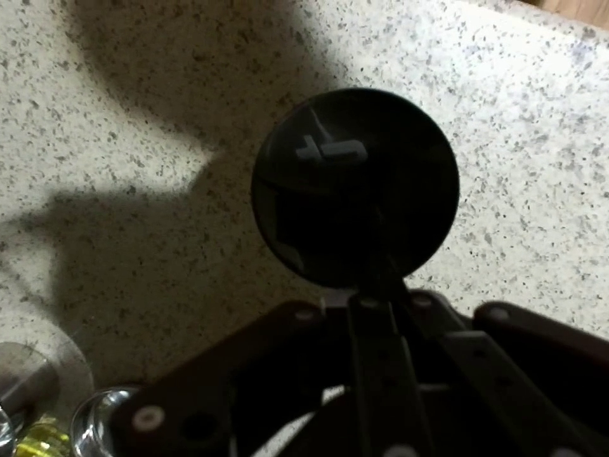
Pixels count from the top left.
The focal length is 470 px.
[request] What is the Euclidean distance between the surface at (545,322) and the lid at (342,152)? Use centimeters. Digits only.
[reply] 8.5
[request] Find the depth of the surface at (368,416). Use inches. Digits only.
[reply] 3.0
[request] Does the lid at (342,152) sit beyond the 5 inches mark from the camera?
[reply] Yes
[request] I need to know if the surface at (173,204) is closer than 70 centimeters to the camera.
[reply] Yes
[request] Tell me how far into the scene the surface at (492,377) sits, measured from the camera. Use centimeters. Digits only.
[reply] 9.2
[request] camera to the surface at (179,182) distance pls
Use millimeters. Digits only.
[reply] 399
